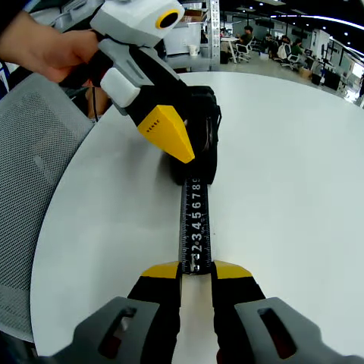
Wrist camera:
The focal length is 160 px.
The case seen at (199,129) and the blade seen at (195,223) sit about 0.081 metres from each other.
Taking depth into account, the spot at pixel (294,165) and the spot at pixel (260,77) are 0.387 metres apart.
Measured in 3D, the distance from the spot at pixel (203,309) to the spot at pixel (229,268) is 0.050 metres.
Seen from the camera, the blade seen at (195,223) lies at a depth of 0.127 metres.
